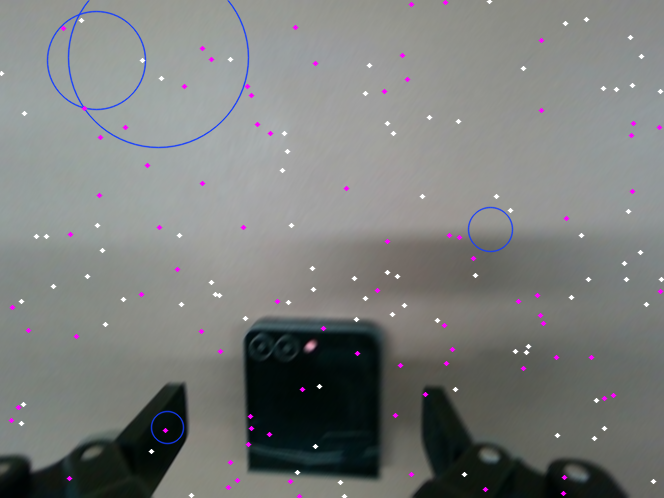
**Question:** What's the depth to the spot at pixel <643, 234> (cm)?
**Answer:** It's 19.7 cm away.

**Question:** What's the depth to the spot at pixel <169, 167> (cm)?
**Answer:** 21.8 cm from the camera.

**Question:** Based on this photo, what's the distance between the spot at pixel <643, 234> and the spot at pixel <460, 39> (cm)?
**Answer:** Close to 13.3 cm.

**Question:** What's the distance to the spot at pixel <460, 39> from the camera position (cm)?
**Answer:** I'd say 19.5 cm.

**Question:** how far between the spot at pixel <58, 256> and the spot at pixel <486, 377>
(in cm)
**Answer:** 25.1 cm or so.

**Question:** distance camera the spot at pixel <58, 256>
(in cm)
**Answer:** The camera is 23.1 cm from the spot at pixel <58, 256>.

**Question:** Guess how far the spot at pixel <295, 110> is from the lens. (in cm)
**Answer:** 20.7 cm, roughly.

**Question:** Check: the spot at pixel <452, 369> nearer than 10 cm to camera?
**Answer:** no

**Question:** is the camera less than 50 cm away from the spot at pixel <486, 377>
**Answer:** yes

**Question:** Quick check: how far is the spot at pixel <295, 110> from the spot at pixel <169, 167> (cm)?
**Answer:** 7.5 cm or so.

